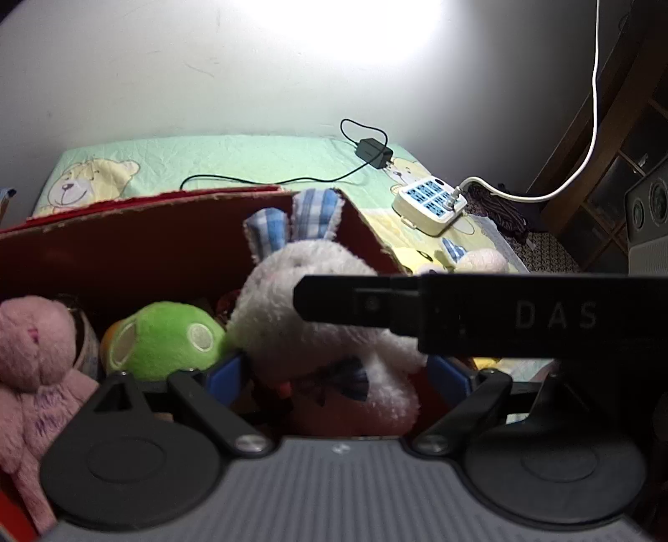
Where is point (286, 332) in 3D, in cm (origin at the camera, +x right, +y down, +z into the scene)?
(-2.3, 2.2, 11.9)

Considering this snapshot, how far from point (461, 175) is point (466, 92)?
12.94 inches

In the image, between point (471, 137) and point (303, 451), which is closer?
point (303, 451)

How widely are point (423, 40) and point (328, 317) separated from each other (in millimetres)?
700

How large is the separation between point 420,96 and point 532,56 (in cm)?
47.3

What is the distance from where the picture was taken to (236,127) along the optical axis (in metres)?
0.519

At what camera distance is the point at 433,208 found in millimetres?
497

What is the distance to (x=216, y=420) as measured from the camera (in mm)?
67

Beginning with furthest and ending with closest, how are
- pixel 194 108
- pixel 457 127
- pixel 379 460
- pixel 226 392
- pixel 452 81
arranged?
pixel 457 127 > pixel 452 81 > pixel 194 108 > pixel 226 392 > pixel 379 460

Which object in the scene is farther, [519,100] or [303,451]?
[519,100]

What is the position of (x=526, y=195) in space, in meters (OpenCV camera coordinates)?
(0.803, -0.358, 1.163)

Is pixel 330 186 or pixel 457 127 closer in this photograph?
pixel 330 186

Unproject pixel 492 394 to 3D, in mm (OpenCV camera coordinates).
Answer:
(44, 35, 80)

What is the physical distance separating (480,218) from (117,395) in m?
0.985

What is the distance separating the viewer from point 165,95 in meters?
0.397

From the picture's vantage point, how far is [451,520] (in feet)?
0.124

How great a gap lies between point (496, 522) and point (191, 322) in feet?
0.482

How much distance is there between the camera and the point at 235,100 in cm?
47.4

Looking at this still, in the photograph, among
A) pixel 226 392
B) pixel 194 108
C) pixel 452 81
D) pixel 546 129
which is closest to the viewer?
pixel 226 392

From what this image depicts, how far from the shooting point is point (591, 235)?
3.719ft

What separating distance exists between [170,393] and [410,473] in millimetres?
73

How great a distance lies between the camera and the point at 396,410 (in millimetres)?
122

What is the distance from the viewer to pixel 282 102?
525 mm
